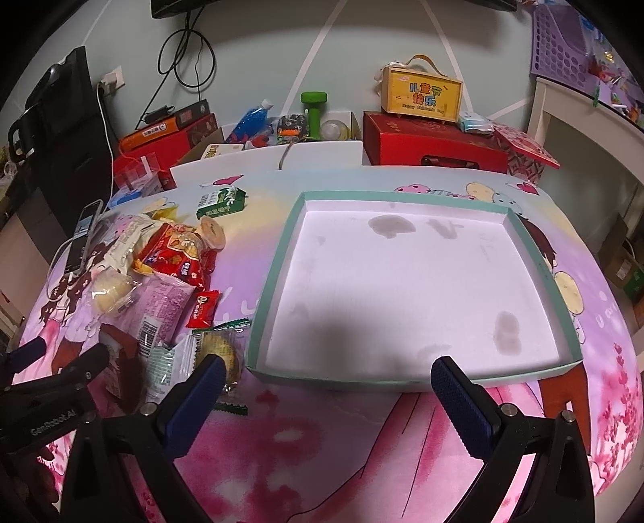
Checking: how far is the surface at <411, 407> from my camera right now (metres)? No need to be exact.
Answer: 0.16 metres.
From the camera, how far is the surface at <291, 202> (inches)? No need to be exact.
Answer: 13 inches.
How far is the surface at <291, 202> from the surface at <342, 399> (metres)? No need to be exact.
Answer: 0.27 metres.
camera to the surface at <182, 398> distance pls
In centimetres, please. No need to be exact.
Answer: 7 centimetres.
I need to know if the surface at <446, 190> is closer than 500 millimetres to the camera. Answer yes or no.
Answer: Yes.
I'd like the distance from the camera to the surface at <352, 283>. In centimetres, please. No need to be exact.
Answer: 24 centimetres.
